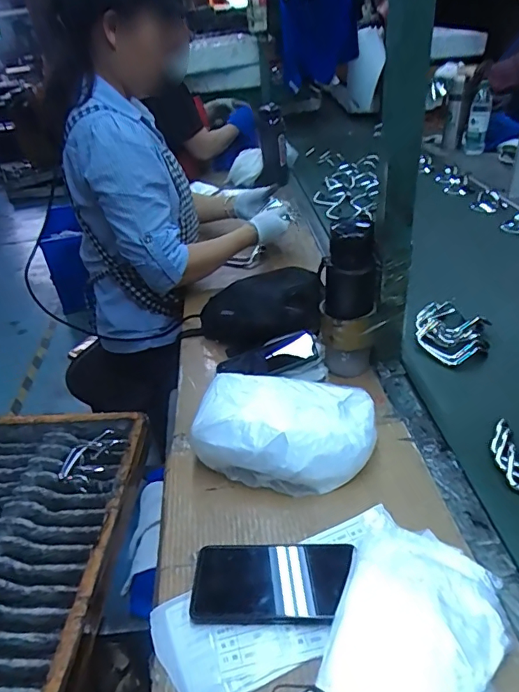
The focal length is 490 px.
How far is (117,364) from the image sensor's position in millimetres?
1240

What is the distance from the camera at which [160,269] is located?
0.939 m

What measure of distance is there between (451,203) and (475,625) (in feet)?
3.867

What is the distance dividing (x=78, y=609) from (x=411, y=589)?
47.3 centimetres

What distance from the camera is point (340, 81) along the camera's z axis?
6.708 ft

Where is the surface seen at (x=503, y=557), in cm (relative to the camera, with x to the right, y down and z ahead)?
(24.7, 21.5, 49.7)

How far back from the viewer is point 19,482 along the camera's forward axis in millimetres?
901

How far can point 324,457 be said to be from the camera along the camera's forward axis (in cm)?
56.7

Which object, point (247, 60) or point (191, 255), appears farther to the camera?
point (247, 60)

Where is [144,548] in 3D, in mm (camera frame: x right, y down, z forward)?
(-197, 347, 841)

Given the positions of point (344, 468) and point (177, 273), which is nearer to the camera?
point (344, 468)

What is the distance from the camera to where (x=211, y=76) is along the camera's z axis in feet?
6.473

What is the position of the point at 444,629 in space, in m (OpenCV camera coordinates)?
(0.155, 0.239, 0.412)

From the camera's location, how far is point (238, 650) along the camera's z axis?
1.446ft

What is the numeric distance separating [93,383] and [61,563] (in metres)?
0.545

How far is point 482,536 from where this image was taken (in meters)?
0.518

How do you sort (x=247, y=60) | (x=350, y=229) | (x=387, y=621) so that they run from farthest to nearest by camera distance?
(x=247, y=60) → (x=350, y=229) → (x=387, y=621)

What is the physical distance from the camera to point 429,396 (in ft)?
2.319

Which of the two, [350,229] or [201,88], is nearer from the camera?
[350,229]

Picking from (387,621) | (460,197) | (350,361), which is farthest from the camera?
(460,197)

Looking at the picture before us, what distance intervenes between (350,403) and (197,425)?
0.188 meters

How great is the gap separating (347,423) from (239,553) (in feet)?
0.630

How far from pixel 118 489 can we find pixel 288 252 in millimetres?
615
